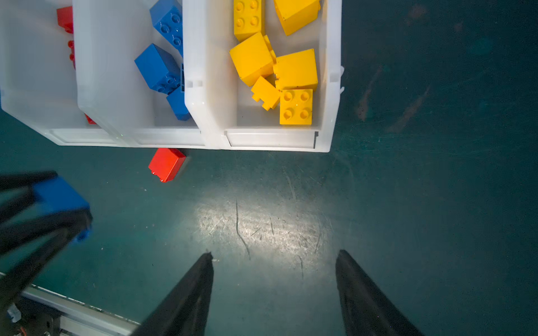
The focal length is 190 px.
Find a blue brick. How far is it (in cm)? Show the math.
Position in the image: (159, 69)
Endpoints: (144, 78), (174, 60)
Span in pixels = √((174 − 144)² + (78 − 60)²) = 35 px
True span ≈ 4.2 cm
Distance from the camera = focal length × true span / span in pixels = 190 × 4.2 / 35 = 22.8 cm
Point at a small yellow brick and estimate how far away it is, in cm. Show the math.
Position in the image: (296, 99)
Endpoints: (280, 106), (312, 107)
Span in pixels = √((312 − 280)² + (107 − 106)²) = 32 px
True span ≈ 3.1 cm
Distance from the camera = focal length × true span / span in pixels = 190 × 3.1 / 32 = 18.4 cm
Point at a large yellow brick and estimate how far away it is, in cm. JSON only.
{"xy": [253, 55], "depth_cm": 19.7}
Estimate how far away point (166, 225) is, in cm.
27.1
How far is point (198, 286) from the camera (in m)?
0.08
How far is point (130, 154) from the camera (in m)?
0.28
